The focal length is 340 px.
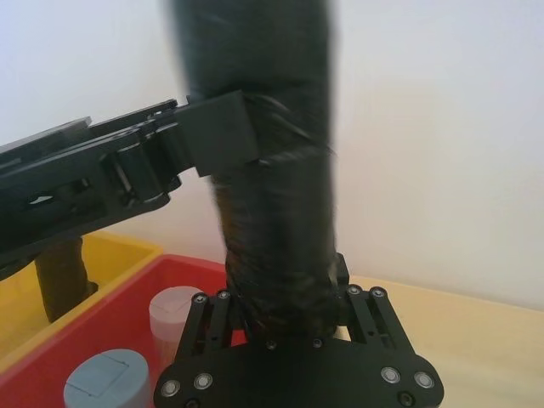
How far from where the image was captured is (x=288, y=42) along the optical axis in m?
0.082

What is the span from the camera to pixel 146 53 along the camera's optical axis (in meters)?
0.344

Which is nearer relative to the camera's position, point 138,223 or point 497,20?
point 497,20

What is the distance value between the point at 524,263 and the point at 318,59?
312 mm

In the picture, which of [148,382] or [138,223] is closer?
[148,382]

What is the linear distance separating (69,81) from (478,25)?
419mm

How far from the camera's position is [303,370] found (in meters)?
0.105

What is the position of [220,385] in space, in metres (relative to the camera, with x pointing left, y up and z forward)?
(0.016, -0.056, 0.101)

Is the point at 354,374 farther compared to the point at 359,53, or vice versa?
the point at 359,53

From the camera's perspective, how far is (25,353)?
24.4 centimetres

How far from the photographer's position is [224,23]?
0.266ft

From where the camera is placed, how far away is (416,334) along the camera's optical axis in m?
0.334

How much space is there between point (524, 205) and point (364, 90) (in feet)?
0.539

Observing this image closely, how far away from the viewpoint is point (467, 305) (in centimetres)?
31.0

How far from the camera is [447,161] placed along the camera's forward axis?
0.284 metres

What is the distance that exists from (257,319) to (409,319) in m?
0.259

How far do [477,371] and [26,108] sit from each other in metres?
0.601

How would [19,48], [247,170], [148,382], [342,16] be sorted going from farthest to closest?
1. [19,48]
2. [342,16]
3. [148,382]
4. [247,170]

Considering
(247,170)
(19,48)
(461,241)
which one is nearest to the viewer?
(247,170)

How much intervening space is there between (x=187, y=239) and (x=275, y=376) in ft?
1.088

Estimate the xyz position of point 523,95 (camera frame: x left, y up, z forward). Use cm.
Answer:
(-18.6, 8.0, 24.6)

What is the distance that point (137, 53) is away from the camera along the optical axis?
13.72 inches

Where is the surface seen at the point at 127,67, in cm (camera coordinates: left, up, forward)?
(15.8, 14.7, 35.8)
